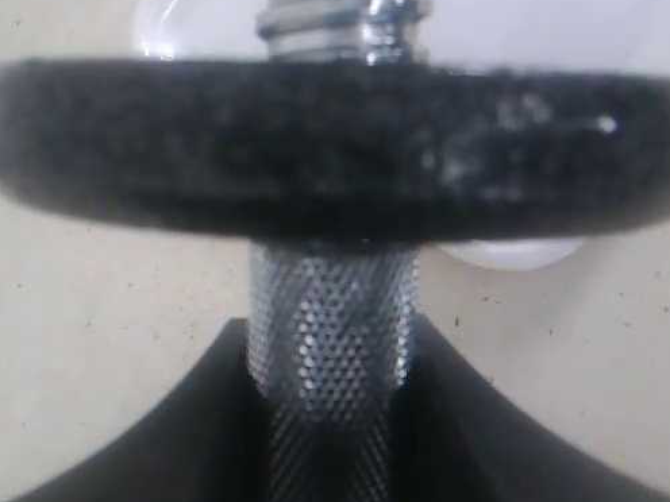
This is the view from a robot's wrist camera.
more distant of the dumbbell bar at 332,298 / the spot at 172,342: The spot at 172,342.
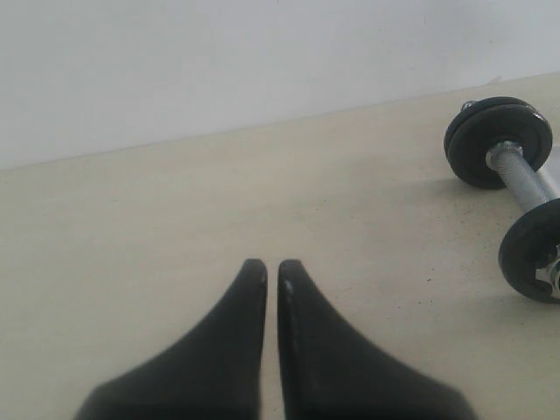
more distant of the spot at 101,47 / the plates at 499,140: The spot at 101,47.
